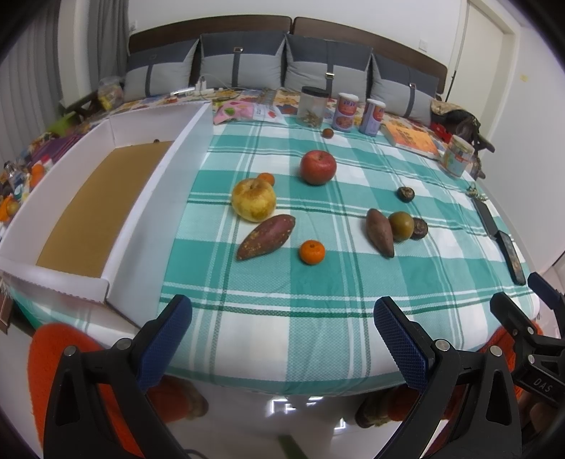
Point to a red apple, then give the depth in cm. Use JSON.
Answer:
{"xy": [317, 167], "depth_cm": 37.7}

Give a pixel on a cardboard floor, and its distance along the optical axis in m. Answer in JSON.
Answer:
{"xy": [105, 197], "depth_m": 0.331}

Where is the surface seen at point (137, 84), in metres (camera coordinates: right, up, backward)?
(-0.998, 1.011, -1.038)

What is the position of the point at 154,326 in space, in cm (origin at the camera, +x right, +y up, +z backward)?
(-5.4, -4.0, -7.5)

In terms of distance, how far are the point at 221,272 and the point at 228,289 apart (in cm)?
2.6

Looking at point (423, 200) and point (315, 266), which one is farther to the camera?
point (423, 200)

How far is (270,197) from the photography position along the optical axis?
31.0 centimetres

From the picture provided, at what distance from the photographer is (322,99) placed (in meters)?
0.561

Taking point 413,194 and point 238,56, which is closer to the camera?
point 413,194

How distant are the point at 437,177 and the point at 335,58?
1093mm

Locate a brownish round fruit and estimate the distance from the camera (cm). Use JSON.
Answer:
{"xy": [401, 226], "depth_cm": 31.3}

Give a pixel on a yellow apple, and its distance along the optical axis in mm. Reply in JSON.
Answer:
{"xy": [253, 199], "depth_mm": 300}

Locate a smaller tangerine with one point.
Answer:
[266,178]

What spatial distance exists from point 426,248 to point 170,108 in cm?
62.8

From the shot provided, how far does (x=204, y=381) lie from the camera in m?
0.193

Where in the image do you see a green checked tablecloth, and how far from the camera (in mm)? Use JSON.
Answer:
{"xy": [320, 283], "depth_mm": 271}

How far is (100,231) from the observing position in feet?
0.914

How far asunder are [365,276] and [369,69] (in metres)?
1.553

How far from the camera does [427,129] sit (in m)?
1.193

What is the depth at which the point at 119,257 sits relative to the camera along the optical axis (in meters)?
0.152

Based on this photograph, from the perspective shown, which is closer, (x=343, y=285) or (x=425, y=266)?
(x=343, y=285)

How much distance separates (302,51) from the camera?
3.471 ft

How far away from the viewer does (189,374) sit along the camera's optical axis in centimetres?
18.8
